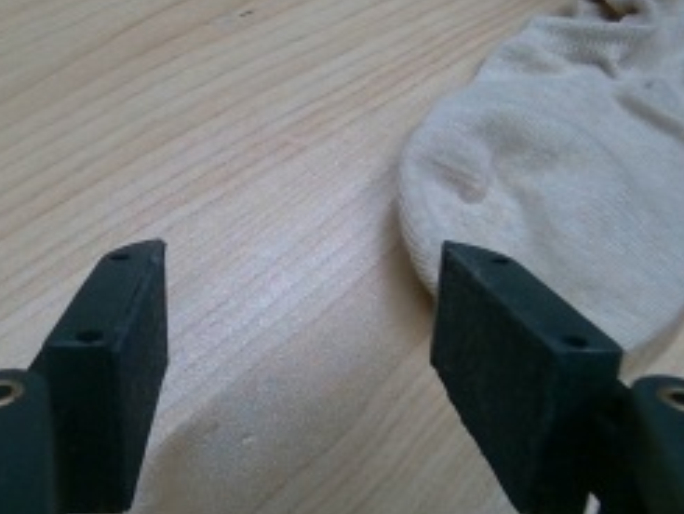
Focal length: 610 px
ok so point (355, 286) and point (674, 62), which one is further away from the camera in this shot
Point (674, 62)
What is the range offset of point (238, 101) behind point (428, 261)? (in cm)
2.9 cm
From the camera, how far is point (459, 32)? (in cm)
21.3 cm
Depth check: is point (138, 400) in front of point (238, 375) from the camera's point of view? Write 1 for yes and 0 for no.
1
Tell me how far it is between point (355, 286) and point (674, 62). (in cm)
13.5 cm
